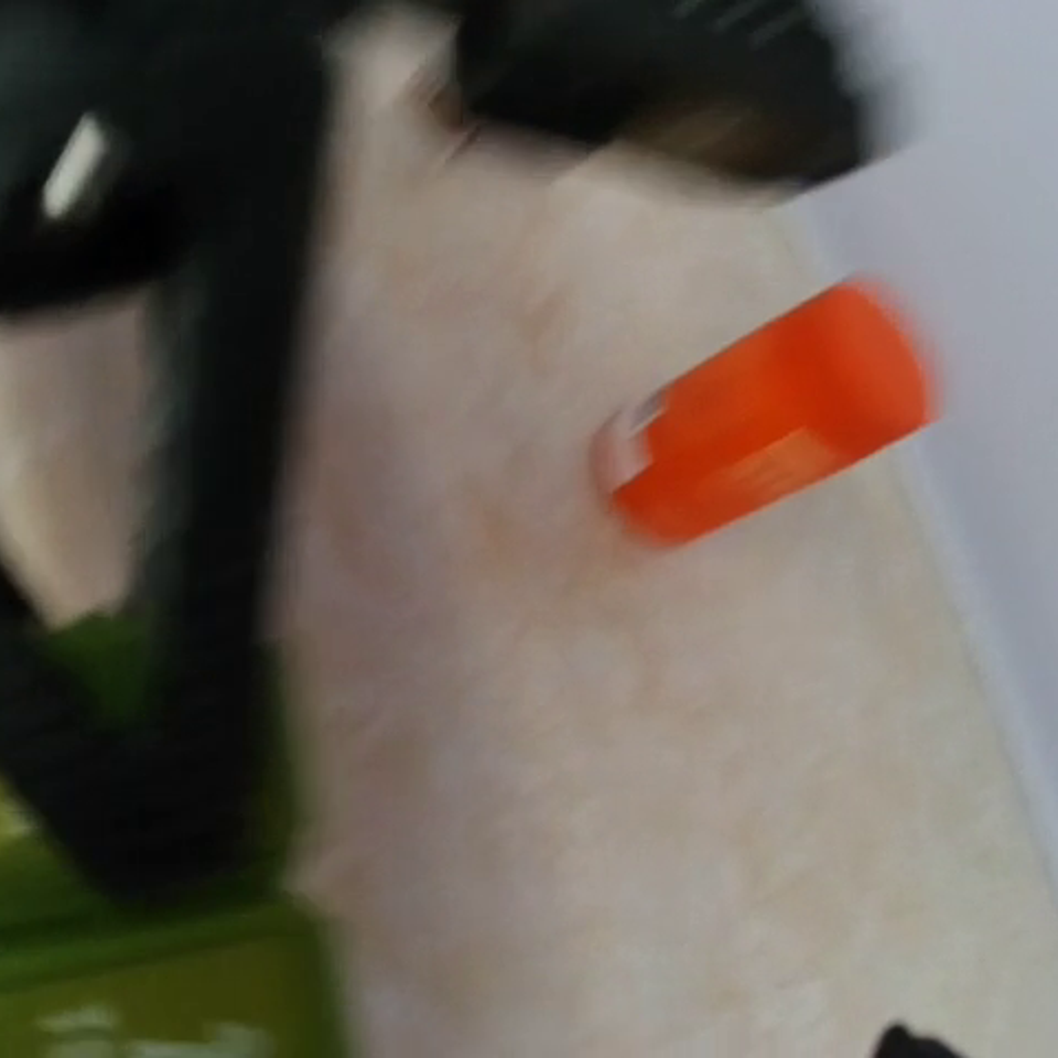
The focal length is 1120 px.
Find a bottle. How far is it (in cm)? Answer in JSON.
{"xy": [825, 384], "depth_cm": 31.0}
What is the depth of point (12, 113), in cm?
8.1
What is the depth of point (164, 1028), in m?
0.101
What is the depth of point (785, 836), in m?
0.376
